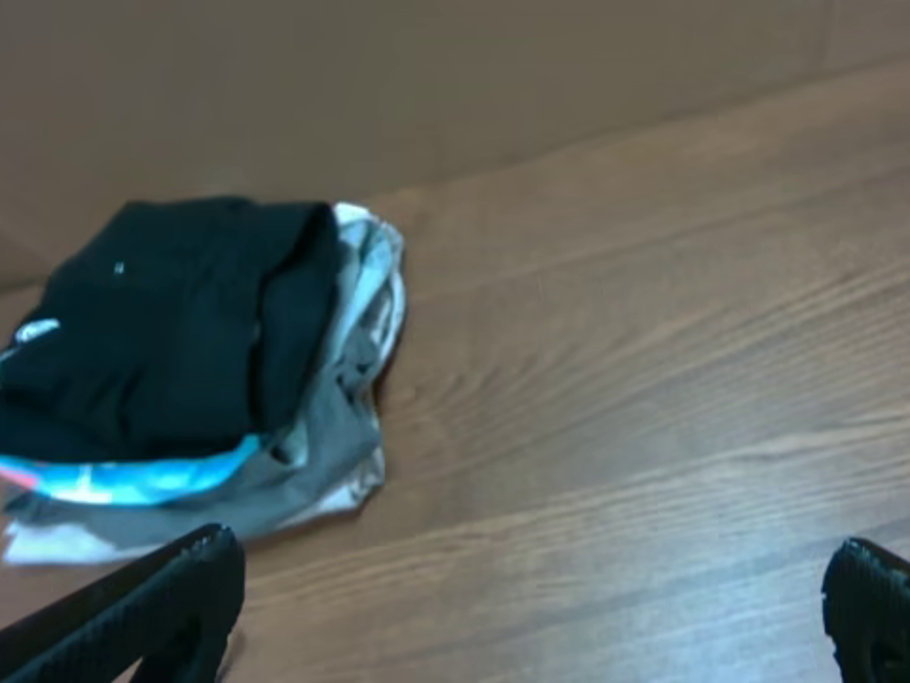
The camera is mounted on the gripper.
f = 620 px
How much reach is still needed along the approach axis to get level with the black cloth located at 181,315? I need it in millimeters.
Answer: 292mm ahead.
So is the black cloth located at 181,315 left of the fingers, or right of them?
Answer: Confirmed: left.
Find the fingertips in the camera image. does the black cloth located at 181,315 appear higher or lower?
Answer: The black cloth located at 181,315 is higher in the camera image.
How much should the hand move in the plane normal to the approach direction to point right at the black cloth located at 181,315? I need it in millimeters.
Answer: Shift 232mm left and 87mm down.
